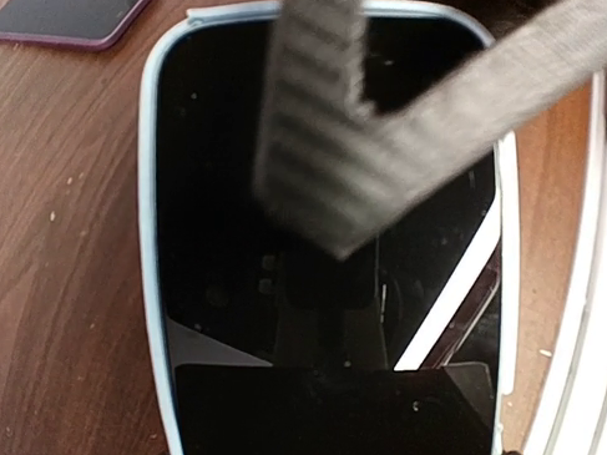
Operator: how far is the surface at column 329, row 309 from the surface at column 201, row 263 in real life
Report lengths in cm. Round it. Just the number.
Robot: 3
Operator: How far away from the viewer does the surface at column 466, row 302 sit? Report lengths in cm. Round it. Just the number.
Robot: 8
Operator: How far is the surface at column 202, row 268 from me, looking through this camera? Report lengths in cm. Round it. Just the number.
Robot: 8
